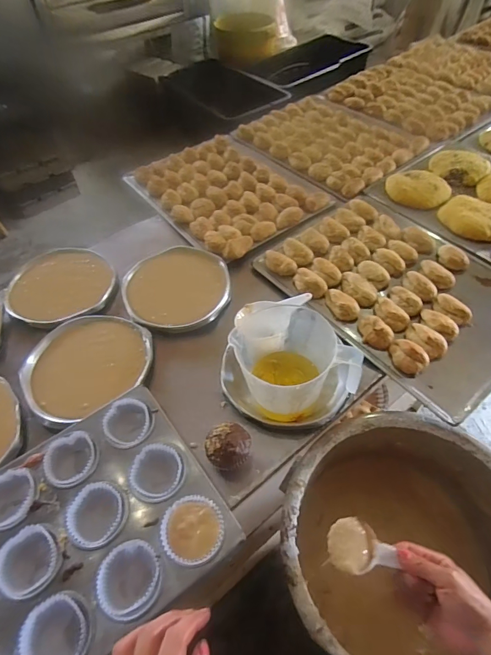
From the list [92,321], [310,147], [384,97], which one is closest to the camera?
[92,321]

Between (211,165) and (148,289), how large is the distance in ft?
1.504

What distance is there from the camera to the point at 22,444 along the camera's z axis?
0.567 m

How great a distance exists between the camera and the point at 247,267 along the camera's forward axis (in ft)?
2.621

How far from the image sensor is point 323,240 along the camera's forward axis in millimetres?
782

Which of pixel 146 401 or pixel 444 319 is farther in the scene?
pixel 444 319

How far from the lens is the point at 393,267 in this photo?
2.403 feet

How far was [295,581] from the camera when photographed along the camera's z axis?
48.4 centimetres

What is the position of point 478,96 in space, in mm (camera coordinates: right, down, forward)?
(701, -696, 1170)

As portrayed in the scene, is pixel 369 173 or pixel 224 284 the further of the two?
pixel 369 173

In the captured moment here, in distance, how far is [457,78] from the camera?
125.3cm

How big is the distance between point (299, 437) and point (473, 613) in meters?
0.263

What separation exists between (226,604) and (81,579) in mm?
844

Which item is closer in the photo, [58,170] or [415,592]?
[415,592]

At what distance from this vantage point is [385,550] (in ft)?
1.510

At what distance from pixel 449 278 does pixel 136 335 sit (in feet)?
1.848

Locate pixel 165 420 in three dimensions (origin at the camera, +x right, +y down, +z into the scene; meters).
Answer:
(-0.111, 0.128, 0.537)

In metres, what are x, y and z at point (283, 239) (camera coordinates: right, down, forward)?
(0.080, -0.184, 0.813)

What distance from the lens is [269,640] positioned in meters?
1.061

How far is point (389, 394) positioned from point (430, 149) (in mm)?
627

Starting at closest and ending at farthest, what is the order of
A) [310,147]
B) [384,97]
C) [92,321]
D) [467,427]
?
[92,321] < [310,147] < [384,97] < [467,427]

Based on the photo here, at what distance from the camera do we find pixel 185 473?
19.49 inches

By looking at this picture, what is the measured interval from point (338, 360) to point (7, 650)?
456 mm
